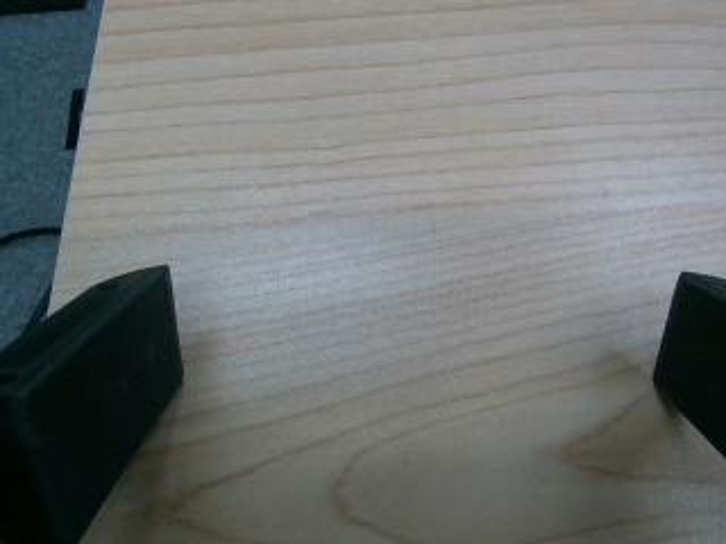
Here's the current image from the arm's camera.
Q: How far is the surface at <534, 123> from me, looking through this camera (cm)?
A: About 16.3 centimeters.
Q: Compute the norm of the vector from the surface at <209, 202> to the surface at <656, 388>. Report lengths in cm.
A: About 13.7 centimeters.
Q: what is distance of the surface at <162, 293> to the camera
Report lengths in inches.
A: About 3.5 inches.
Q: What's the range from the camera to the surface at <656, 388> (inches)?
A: About 5.1 inches.
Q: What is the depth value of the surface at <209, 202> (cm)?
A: About 14.9 centimeters.
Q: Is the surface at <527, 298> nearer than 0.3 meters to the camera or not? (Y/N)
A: Y.
